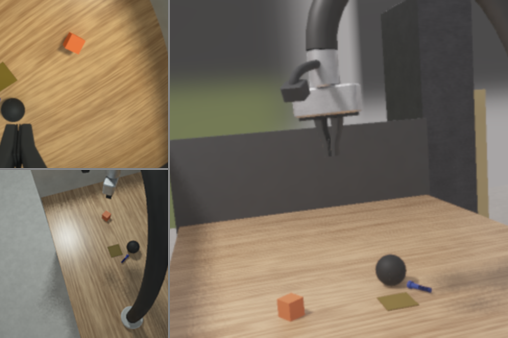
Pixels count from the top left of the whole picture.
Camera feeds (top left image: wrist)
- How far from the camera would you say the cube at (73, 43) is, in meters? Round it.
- approximately 0.34m
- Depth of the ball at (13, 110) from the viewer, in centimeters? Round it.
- approximately 35cm
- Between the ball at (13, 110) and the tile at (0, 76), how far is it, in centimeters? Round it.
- approximately 9cm
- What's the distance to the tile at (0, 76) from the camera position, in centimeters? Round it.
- approximately 36cm
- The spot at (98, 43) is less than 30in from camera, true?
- yes
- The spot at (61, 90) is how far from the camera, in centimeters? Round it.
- approximately 42cm
